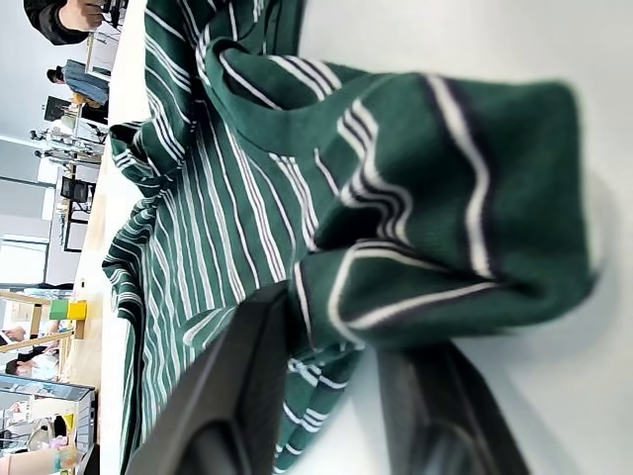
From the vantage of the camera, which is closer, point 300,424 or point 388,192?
point 388,192

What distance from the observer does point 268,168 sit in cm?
13.1

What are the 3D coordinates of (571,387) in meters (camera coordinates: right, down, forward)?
(0.050, 0.026, 0.060)

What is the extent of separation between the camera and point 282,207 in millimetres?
123

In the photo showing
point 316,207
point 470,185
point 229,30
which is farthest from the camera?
point 229,30

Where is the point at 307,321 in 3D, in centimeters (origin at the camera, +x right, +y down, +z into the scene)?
(-0.4, 1.7, 8.0)

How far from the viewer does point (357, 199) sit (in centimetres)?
7.1

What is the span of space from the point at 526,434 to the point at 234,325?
0.07 metres

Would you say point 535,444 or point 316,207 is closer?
point 535,444

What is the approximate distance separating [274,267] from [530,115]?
3.95 inches

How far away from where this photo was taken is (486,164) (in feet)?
0.20

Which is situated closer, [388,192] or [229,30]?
[388,192]

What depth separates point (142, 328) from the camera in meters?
0.32

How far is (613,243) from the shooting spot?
2.10 inches

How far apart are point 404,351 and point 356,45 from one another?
9.8 centimetres

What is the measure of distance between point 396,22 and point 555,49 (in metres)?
0.05

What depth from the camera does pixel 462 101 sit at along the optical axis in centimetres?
6.3

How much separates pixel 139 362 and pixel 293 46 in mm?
328

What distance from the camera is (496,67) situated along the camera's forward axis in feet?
0.23

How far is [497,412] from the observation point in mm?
52

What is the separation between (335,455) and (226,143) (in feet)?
0.53

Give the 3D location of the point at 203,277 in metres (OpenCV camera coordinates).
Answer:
(-0.079, 0.012, 0.196)

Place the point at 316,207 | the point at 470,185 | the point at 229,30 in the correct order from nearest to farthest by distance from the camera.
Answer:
the point at 470,185 < the point at 316,207 < the point at 229,30
